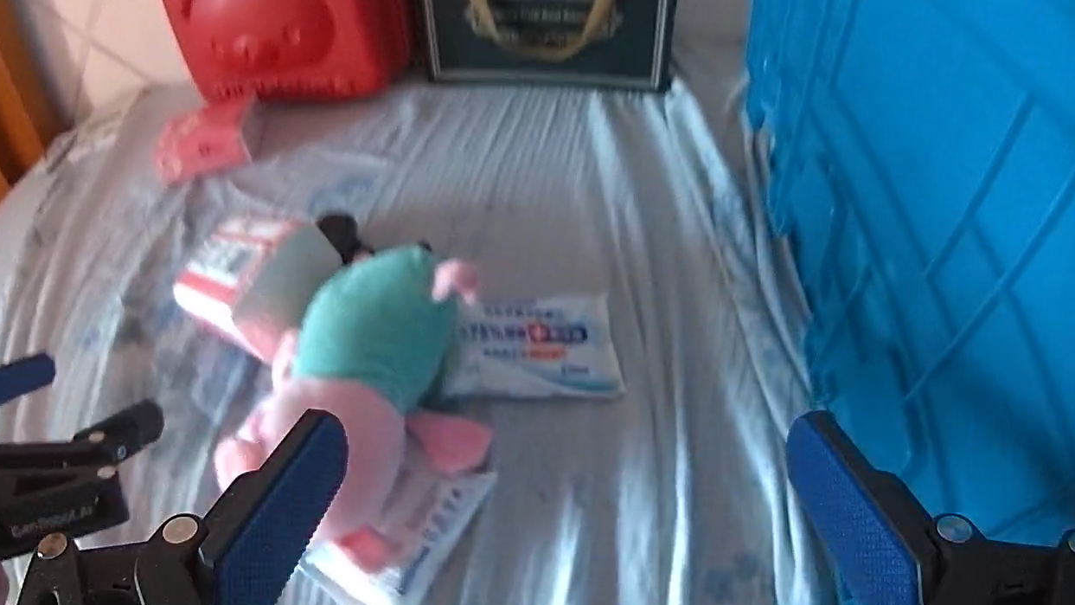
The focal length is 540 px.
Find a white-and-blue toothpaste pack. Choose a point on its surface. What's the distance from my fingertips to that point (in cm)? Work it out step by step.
Where the fingertips would meet: pixel (571, 405), depth ≈ 12.9 cm
White-and-blue toothpaste pack: pixel (544, 352), depth ≈ 32.2 cm
Forward = object depth − fingertip depth = 32.2 − 12.9 = 19.3 cm
Right of the fingertips ≈ -1.5 cm
Down from the fingertips ≈ 2.1 cm
Distance = √(forward² + right² + down²) = √(19.3² + (-1.5)² + 2.1²) = 19.5 cm
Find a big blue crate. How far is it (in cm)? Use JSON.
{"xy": [1011, 231], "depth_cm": 10.3}
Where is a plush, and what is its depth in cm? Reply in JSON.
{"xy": [371, 352], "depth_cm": 25.0}
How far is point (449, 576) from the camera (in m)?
0.243
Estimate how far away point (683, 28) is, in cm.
68.1
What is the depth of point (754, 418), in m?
0.303
